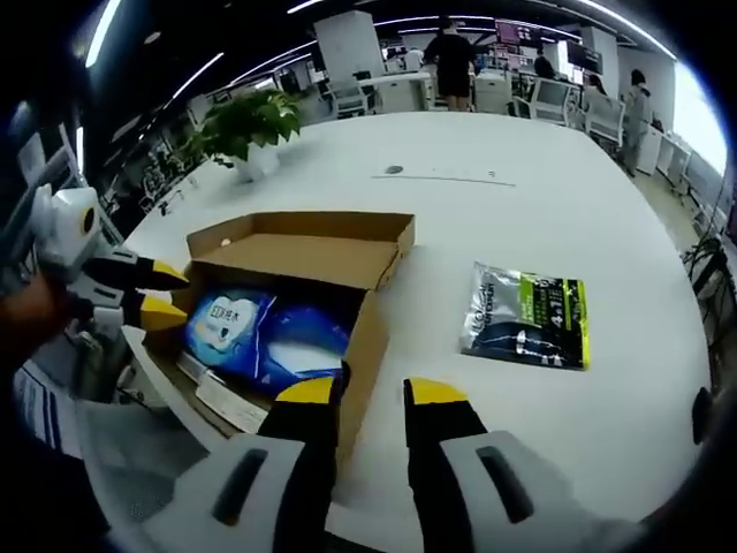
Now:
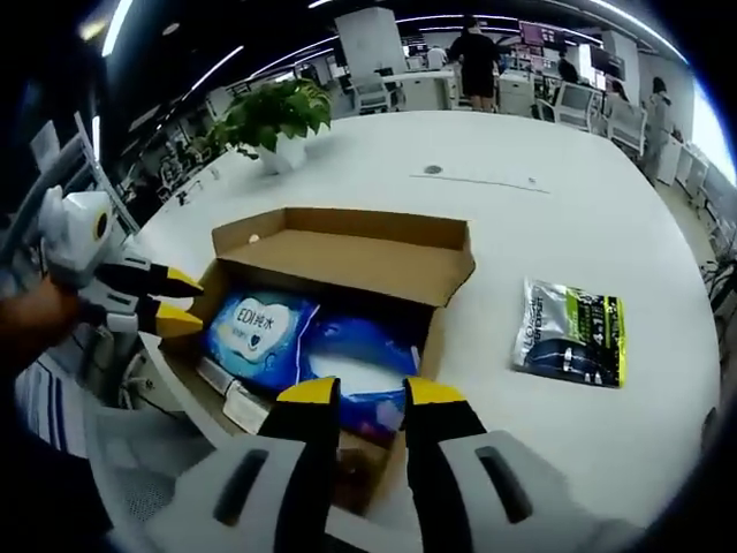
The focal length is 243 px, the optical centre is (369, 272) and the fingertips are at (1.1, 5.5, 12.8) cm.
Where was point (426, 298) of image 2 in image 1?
[361, 284]
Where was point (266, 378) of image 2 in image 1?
[232, 364]
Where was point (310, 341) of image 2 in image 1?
[270, 330]
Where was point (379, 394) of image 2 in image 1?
[320, 371]
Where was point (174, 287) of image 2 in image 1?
[160, 280]
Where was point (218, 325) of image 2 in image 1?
[194, 323]
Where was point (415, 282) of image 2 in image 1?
[358, 271]
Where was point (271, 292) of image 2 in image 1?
[239, 289]
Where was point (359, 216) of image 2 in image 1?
[318, 216]
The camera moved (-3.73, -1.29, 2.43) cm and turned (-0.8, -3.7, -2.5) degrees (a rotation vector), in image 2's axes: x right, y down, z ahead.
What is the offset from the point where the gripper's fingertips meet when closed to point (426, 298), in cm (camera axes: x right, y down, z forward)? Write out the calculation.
Match in image 1: (361, 284)
Lens distortion: small
Corrected for the turn = (361, 284) rotated by (0.8, 3.7, 2.5) degrees = (376, 281)
Disparity in x = 376 - 426 = -50 px
Pixels from centre = 376 - 369 = 7 px
Depth = (focal length × move right - pixels from centre × move ahead) / disparity = (243 × (-3.73) - 7 × 2.43) / (-50) = (-906.39 - 17.01) / (-50) = -923.4 / (-50) = 18.5 cm
Right of the camera ≈ 4.5 cm
Down from the camera ≈ 2.1 cm
From the fingertips = (right, down, depth) - fingertips = (4.5, 2.1, 18.5) - (1.1, 5.5, 12.8) = (3.4, -3.4, 5.7) cm
Would closing now pinch that exact spot? no
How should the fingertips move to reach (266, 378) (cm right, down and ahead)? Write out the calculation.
Match in image 1: (232, 364)
Lens distortion: large, but it has little effect on this depth
Corrected for the turn = (232, 364) rotated by (0.8, 3.7, 2.5) degrees = (249, 352)
Disparity in y = 352 - 378 = -26 px
Pixels from centre = 352 - 272 = 80 px
Depth = (focal length × move down - pixels from centre × move ahead) / disparity = (243 × (-1.29) - 80 × 2.43) / (-26) = (-313.47 - 194.4) / (-26) = -507.87 / (-26) = 19.5 cm
Right of the camera ≈ -9.5 cm
Down from the camera ≈ 9.8 cm
From the fingertips = (right, down, depth) - fingertips = (-9.5, 9.8, 19.5) - (1.1, 5.5, 12.8) = (-10.6, 4.3, 6.7) cm
Would closing now pinch that exact spot? no
